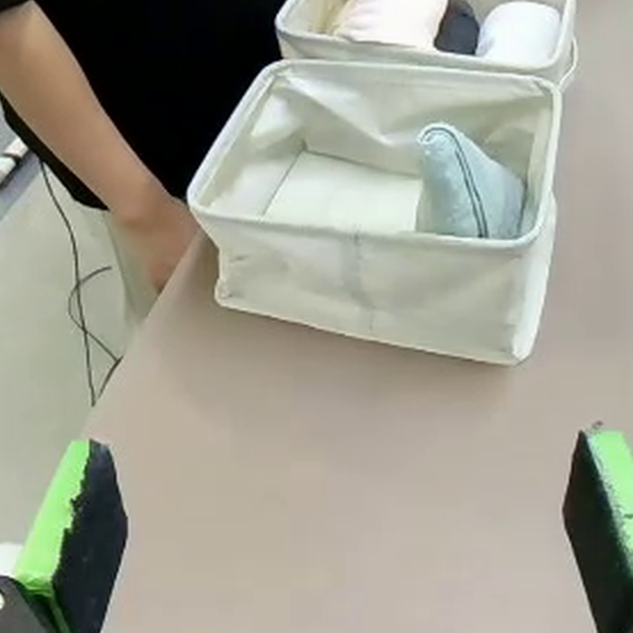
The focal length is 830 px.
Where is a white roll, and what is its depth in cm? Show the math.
Pixel: (519, 33)
Edges: (481, 28), (558, 39)
Size in the image = sqrt((558 - 481)^2 + (39 - 28)^2) = 78 px
Actual size ≈ 8.5 cm
Distance = focal length * actual size / size in the image = 830 * 8.5 / 78 = 90.4 cm
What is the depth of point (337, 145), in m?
0.82
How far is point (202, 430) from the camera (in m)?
0.64
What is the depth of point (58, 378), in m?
1.76
